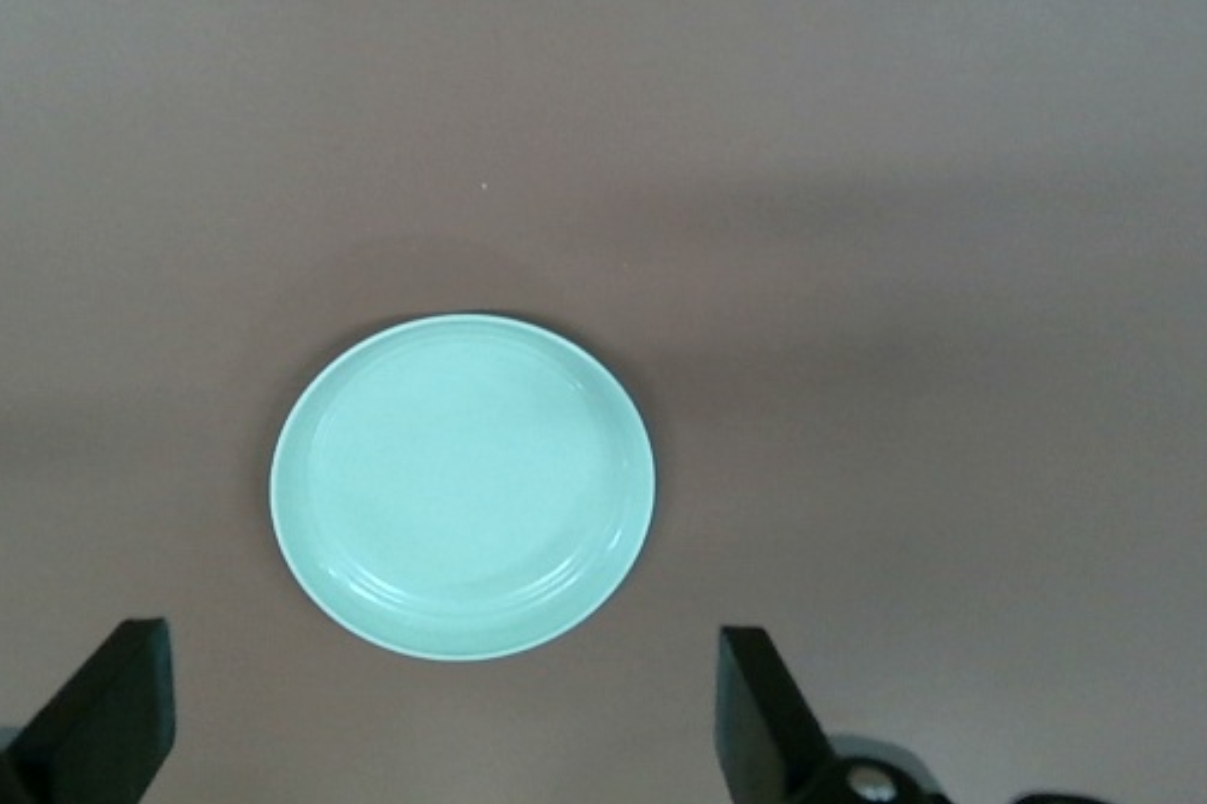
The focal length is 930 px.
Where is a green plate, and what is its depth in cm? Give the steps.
Pixel: (464, 478)
Endpoints: (272, 487), (653, 487)
Size in pixels = 653 - 272 = 381 px
True size: about 19.8 cm
Depth = focal length * true size / size in pixels = 930 * 19.8 / 381 = 48.3 cm
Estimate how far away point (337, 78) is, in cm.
44.2
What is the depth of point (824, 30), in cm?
45.0
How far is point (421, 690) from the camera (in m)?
0.543
